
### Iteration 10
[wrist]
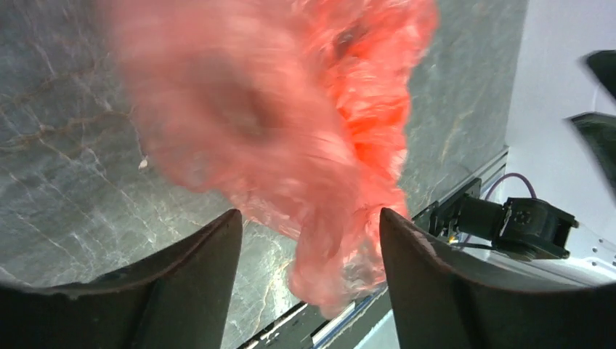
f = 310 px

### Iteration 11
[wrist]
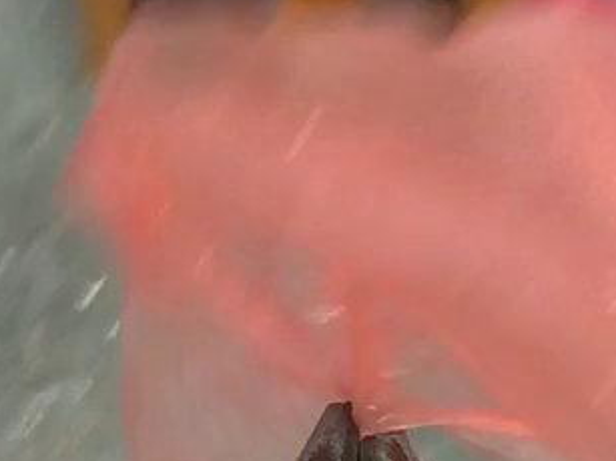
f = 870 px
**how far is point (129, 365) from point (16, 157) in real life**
4.8 inches

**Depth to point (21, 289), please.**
17.7 inches

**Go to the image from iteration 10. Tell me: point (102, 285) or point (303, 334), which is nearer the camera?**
point (102, 285)

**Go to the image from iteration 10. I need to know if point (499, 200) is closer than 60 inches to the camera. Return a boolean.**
true

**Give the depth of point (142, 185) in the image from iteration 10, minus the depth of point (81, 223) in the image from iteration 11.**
-12.2 inches

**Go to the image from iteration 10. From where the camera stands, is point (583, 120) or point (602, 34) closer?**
point (583, 120)

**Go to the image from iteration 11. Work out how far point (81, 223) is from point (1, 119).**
2.6 inches

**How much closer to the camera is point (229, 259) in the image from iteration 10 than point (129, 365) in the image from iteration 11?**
13.6 inches

